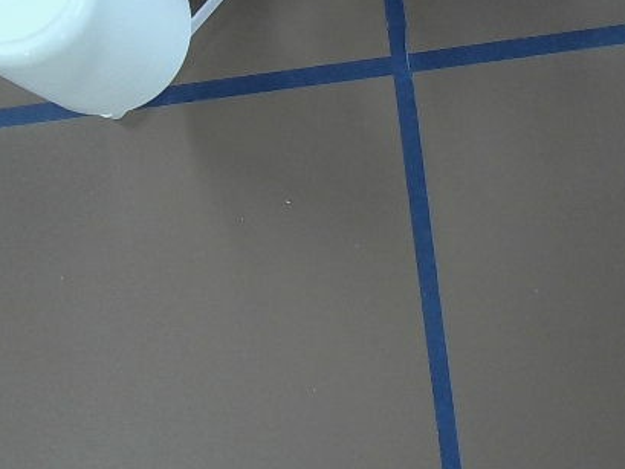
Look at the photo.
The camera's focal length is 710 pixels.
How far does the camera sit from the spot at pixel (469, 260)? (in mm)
367
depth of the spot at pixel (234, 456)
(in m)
0.382
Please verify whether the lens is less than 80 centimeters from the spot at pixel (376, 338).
yes
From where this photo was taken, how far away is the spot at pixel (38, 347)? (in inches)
15.1
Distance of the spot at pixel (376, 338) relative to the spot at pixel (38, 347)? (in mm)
178
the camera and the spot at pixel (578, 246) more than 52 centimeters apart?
no
